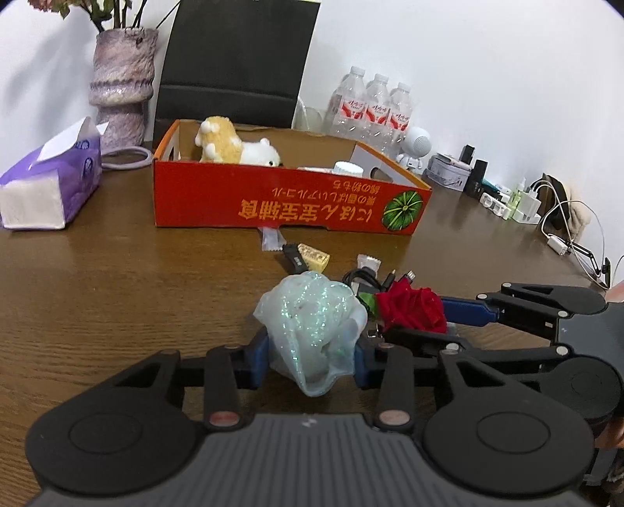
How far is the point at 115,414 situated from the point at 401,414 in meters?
0.070

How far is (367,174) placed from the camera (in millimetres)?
489

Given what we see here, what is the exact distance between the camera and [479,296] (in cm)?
18.0

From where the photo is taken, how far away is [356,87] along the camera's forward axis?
0.558 meters

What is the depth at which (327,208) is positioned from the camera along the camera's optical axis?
318 mm

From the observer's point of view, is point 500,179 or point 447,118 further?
point 500,179

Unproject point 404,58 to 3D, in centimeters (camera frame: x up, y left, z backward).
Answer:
(50.4, -23.3, -56.4)

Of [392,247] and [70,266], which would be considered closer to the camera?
[70,266]

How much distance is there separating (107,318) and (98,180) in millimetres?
248

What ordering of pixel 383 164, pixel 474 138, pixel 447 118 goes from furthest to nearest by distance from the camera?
1. pixel 474 138
2. pixel 447 118
3. pixel 383 164

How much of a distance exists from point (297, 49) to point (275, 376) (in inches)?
20.21

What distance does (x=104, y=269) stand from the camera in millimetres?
204

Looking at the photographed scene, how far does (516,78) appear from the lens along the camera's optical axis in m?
0.632

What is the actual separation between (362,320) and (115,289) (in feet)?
0.610

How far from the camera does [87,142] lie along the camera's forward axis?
247 mm

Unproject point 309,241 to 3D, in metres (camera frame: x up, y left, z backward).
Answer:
(0.022, 0.000, -0.311)

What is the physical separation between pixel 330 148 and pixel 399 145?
0.816 feet

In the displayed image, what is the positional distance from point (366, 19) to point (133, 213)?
637mm

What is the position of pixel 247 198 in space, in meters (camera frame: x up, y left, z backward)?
(0.063, 0.062, -0.280)

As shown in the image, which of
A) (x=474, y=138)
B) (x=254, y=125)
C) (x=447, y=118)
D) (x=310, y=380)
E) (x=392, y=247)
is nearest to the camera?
(x=310, y=380)

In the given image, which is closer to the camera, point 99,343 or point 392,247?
point 99,343

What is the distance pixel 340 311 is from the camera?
13.1 cm

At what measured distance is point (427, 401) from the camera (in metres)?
0.167
